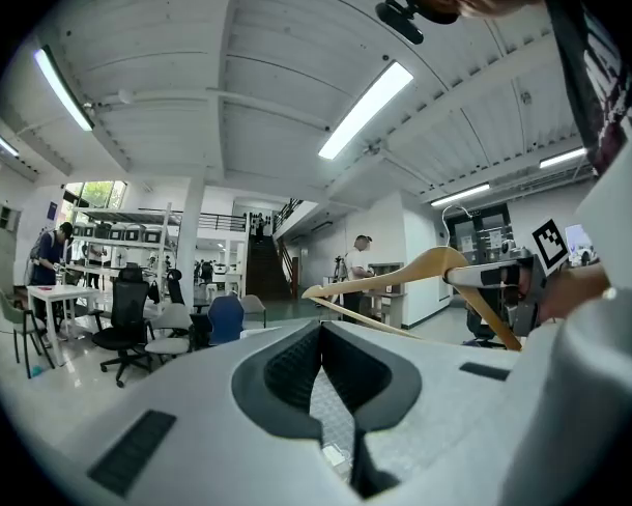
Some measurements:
> Please report the distance between the lens and point column 391, row 235. I need it in meters. No need to be exact. Return JSON.
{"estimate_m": 3.1}
> Please report the distance between the lens and point column 409, row 204. I need it in meters. No need to be exact. Return JSON.
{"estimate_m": 3.0}
> Please report the distance between the lens and point column 313, row 167. I need it in meters. No need to be exact. Return JSON.
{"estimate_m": 2.4}
> Please report the distance between the lens and point column 324, row 270. I need it in meters. No need to be exact. Return JSON.
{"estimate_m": 5.1}
> Please report the distance between the lens and point column 449, row 177. I need it in meters. No need to be exact. Return JSON.
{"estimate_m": 2.3}
